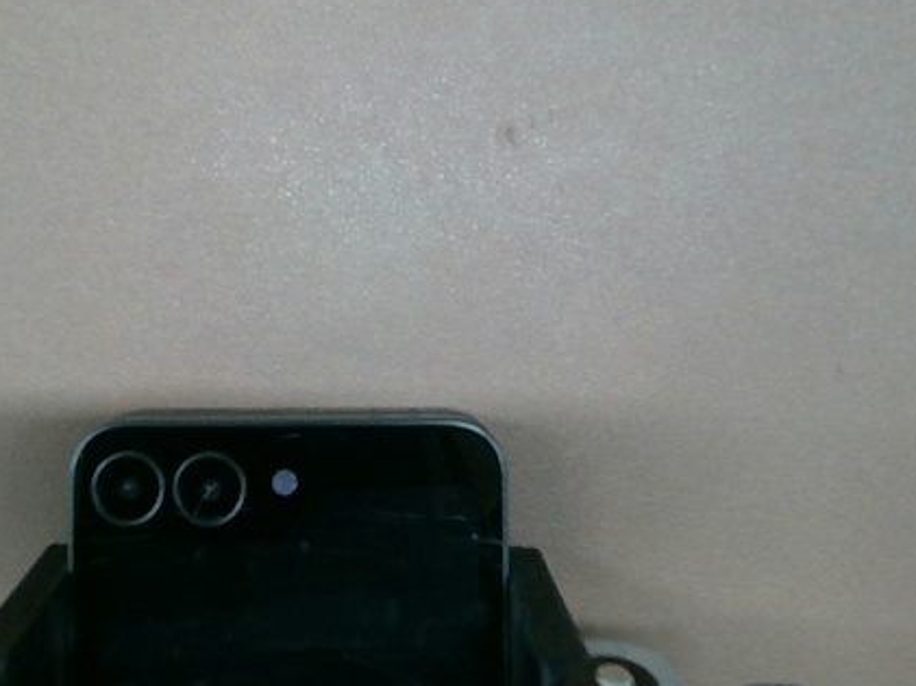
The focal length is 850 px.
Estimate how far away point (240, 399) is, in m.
0.151
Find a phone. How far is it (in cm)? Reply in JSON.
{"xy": [292, 571], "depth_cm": 13.2}
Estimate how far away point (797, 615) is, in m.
0.149
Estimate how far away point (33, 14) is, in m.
0.154
